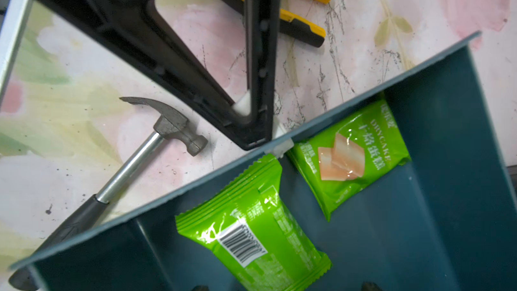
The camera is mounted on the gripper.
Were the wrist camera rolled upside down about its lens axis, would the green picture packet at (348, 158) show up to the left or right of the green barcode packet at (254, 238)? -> left
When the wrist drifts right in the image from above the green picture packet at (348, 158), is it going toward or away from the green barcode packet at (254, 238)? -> away from
